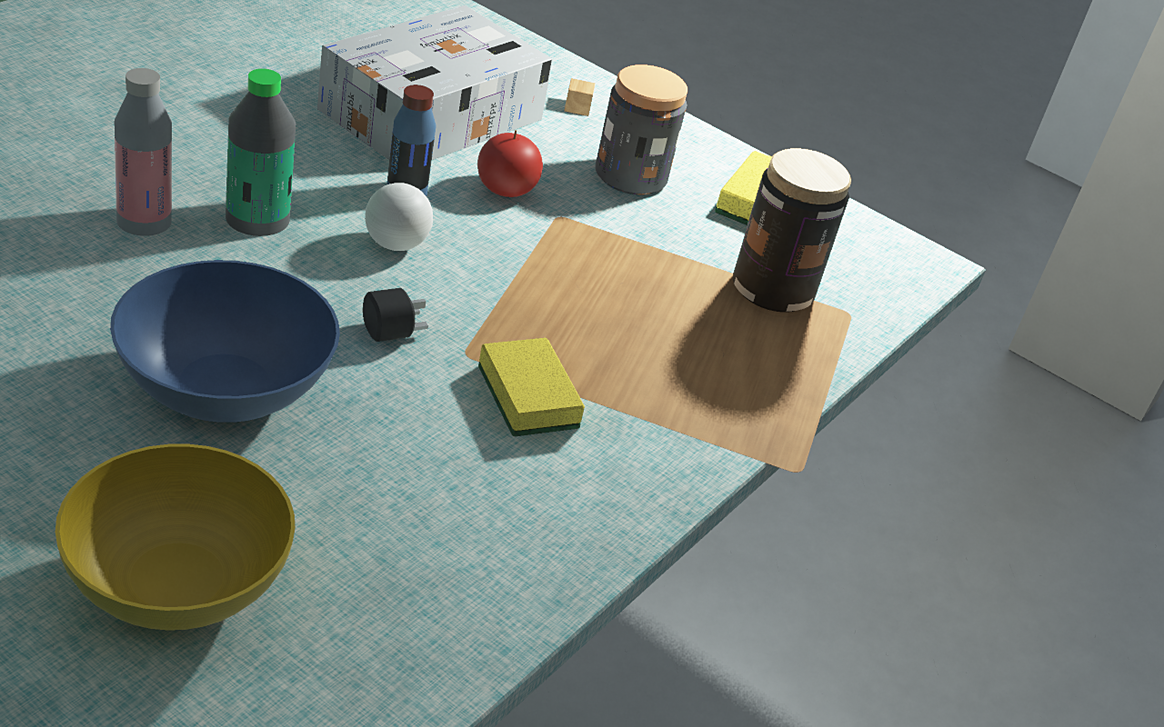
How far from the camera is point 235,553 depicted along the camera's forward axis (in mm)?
1117

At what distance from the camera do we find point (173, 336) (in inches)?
50.50

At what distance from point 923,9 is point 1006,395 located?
5.241ft

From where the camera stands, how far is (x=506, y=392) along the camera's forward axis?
1290 millimetres

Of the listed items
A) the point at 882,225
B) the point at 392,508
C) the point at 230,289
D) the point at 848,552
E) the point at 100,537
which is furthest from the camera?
the point at 848,552

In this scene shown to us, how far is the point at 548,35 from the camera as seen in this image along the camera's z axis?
3.33 meters

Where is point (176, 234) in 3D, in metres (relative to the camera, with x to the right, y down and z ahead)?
(-0.391, -0.124, 1.426)

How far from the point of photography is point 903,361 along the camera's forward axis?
2.60m

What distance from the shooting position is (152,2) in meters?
1.78

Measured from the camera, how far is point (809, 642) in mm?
2039

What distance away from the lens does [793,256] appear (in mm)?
1455

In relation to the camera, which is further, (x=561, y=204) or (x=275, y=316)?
(x=561, y=204)

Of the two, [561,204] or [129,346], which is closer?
[129,346]

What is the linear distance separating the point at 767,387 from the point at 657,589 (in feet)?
2.39

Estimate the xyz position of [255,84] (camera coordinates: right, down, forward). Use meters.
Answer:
(-0.301, -0.257, 1.364)

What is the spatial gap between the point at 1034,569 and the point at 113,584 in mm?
1556

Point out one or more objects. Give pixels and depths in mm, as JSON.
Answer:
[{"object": "sponge", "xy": [530, 386], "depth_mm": 1300}, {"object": "bowl", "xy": [225, 338], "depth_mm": 1305}]

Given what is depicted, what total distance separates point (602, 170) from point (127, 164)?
20.26 inches
